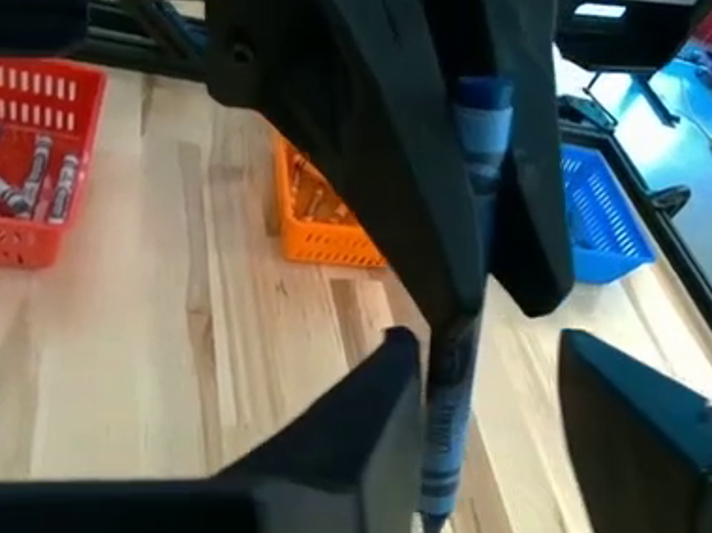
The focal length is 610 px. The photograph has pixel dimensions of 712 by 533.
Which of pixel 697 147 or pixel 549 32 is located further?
pixel 697 147

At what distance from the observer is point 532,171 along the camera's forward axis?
8.8 centimetres

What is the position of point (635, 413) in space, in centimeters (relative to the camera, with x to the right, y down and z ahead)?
(3.4, 1.8, 6.9)

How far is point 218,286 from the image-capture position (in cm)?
44.0

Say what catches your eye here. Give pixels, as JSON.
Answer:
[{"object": "blue crayon", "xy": [451, 393]}]

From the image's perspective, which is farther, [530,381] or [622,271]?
[622,271]

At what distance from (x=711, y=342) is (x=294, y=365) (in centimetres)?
43.1

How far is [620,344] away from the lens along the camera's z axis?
53.2 cm

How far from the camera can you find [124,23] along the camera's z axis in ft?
1.83

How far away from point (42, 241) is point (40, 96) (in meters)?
0.14

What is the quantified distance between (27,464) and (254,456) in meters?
0.32

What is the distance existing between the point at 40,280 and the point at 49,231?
51 mm

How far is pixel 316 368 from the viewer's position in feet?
1.39

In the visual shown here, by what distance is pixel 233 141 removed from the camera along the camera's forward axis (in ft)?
1.76

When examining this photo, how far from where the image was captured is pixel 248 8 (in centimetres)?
11.0

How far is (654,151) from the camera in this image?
2739 millimetres

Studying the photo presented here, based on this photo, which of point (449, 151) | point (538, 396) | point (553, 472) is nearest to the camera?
point (449, 151)

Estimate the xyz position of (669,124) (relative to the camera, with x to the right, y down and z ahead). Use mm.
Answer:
(1652, -748, 2980)
